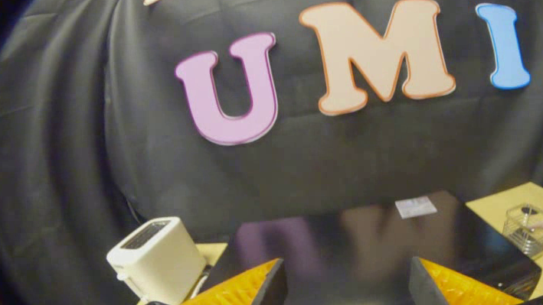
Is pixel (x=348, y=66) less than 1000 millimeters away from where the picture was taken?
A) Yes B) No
A
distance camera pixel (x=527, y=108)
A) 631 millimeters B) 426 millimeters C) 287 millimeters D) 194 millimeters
B
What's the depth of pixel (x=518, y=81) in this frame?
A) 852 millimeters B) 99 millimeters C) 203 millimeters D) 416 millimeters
D
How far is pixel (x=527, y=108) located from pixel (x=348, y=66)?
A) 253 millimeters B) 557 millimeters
B
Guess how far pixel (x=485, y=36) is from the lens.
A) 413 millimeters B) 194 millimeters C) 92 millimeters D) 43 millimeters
A
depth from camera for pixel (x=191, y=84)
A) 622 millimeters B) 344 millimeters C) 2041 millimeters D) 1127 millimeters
A
